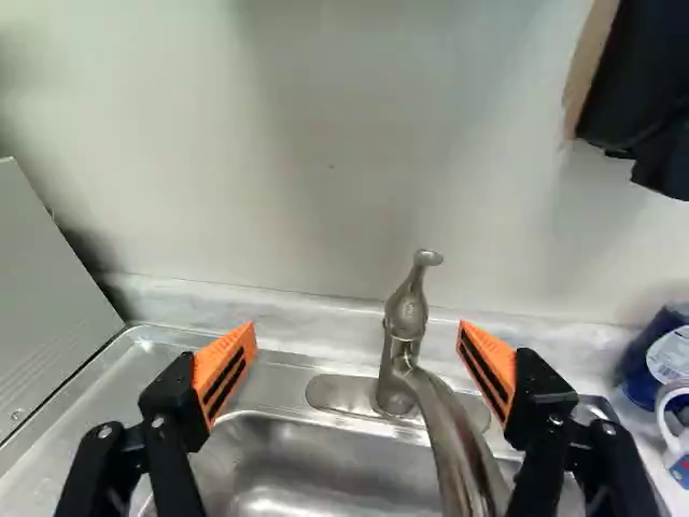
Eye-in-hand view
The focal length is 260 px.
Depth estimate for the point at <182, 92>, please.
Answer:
28.3 cm
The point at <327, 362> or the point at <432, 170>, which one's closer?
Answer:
the point at <432, 170>
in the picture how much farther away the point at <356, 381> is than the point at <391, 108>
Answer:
13.3 cm
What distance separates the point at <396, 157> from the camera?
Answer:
28.7 cm
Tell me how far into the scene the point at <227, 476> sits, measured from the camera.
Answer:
38.7 cm
